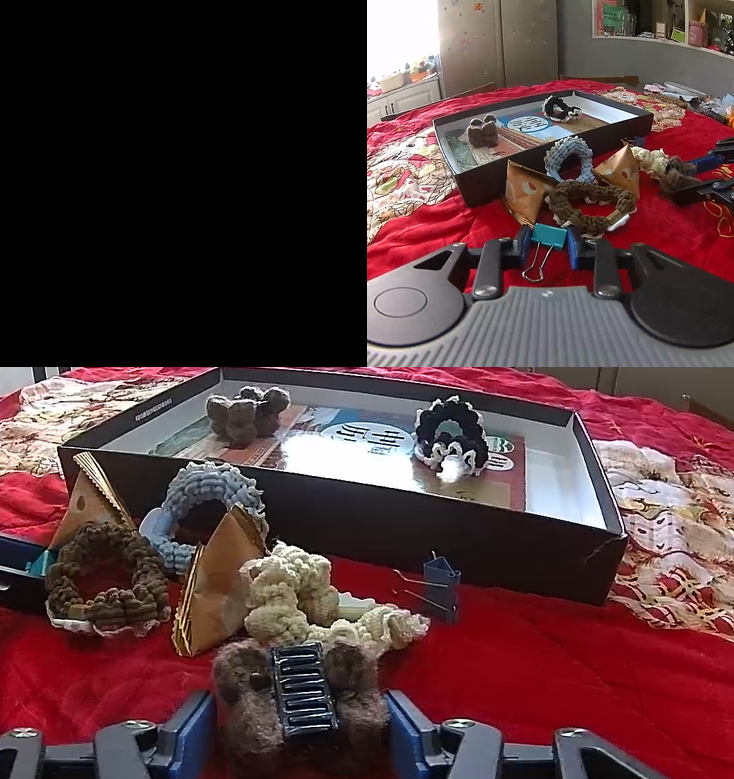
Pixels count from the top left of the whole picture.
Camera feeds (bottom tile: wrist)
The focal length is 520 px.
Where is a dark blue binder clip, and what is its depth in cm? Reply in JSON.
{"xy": [442, 580], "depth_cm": 21.2}
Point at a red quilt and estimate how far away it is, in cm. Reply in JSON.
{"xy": [580, 691], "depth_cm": 17.8}
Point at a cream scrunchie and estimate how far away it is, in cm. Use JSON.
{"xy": [295, 589], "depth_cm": 18.9}
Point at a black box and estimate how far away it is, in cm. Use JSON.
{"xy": [371, 532], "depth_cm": 24.4}
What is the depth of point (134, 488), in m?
0.284
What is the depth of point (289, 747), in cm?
14.5
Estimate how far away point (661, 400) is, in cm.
113.0
